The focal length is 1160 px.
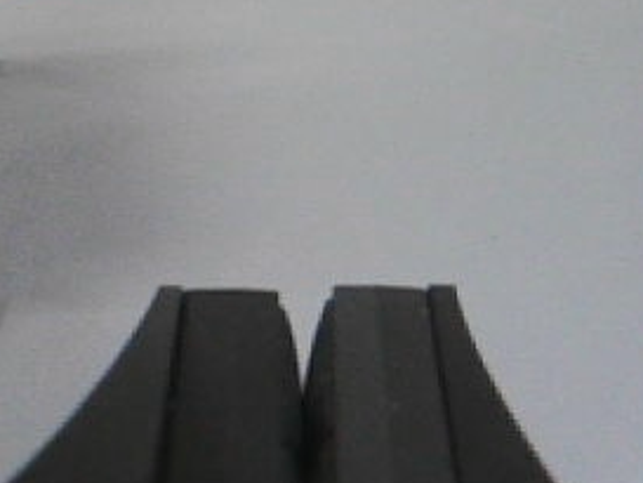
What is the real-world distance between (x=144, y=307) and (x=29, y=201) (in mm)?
256

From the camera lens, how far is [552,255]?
1.372m

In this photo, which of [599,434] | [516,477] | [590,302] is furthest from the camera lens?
[590,302]

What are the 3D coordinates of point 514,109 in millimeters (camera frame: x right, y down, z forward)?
(260, -177, 1572)

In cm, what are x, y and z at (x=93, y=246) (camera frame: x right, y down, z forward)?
(-27.7, 0.5, 143.3)

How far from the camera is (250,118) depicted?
5.218 feet

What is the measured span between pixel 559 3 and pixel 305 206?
574mm

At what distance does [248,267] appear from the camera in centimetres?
139.0

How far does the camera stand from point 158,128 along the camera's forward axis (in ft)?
5.217

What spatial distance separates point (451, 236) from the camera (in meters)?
1.405

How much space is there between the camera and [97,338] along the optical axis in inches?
52.24

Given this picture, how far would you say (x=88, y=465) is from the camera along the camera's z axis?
0.103 metres

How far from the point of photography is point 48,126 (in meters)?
1.610

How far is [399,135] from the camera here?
1545mm

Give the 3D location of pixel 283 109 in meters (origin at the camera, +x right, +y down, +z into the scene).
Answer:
(-0.053, -0.180, 1.604)

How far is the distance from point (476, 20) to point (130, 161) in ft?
1.862

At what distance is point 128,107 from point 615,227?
2.237 feet

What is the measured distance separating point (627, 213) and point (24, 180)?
2.499ft

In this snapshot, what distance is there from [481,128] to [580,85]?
6.49 inches

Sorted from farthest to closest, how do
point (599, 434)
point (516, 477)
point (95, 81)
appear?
1. point (95, 81)
2. point (599, 434)
3. point (516, 477)

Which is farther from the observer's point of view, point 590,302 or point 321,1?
point 321,1

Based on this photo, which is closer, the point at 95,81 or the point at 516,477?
the point at 516,477

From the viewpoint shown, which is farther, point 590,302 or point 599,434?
point 590,302
